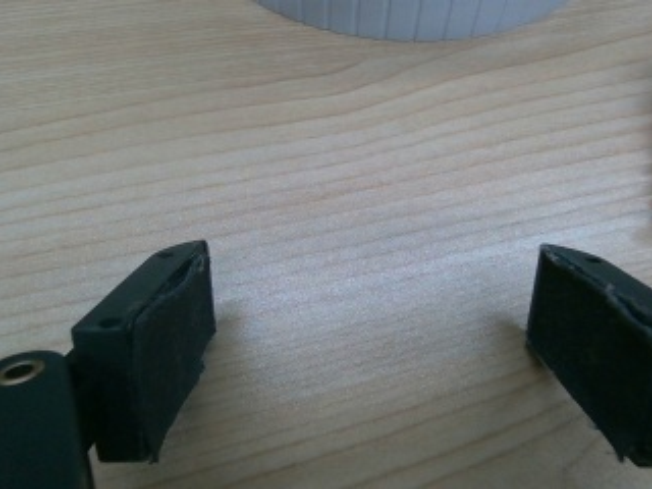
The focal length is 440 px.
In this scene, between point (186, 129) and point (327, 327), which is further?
point (186, 129)

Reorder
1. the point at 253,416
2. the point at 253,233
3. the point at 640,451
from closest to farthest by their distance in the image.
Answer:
the point at 640,451
the point at 253,416
the point at 253,233

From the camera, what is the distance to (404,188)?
12.4 centimetres

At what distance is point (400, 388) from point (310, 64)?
0.355 ft

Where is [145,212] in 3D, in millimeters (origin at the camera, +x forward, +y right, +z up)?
(121, -49, 9)

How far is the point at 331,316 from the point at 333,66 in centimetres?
8.8

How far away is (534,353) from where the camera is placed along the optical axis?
0.10 metres

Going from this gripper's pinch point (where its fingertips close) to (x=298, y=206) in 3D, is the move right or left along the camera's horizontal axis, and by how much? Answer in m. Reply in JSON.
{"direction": "left", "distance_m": 0.018}

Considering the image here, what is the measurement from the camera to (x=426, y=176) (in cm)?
12.7

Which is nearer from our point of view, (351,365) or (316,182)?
(351,365)

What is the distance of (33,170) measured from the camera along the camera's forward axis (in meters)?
0.13

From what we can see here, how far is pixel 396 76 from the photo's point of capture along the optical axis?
0.15m

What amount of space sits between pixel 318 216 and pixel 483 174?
50 mm

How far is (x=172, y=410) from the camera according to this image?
2.87 inches

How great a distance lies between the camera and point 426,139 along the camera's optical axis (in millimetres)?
133

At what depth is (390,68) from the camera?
148 mm

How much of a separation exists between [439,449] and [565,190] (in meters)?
0.08

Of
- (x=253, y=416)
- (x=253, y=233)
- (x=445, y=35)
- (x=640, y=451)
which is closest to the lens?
(x=640, y=451)

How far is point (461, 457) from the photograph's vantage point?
0.300 feet

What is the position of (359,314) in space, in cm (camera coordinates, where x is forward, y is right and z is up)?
(10.7, 0.8, -1.7)

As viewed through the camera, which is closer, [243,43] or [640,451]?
[640,451]

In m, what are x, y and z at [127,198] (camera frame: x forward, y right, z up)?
(0.123, -0.055, 0.013)

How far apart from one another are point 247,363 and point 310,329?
0.65 inches

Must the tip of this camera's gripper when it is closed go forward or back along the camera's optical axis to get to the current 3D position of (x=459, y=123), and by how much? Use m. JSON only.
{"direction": "forward", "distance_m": 0.023}

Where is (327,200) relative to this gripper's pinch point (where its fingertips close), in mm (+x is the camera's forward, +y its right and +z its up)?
(9, -10, 20)

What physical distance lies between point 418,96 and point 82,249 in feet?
0.36

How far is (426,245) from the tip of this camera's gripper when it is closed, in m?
0.02
